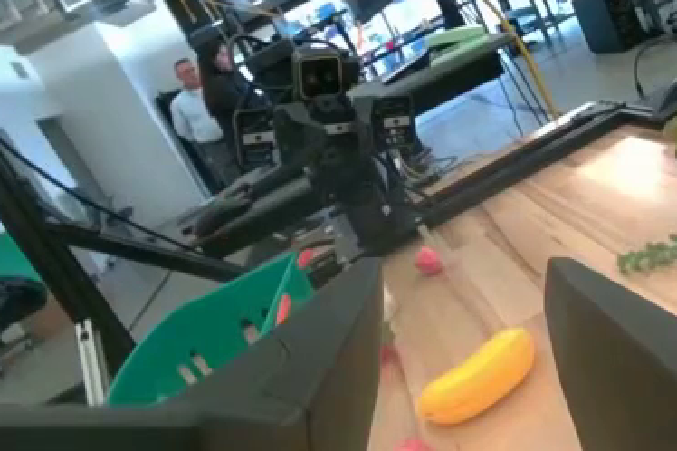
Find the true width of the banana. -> 3.1 cm
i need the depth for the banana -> 38.9 cm
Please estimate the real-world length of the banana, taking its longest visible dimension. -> 9.1 cm
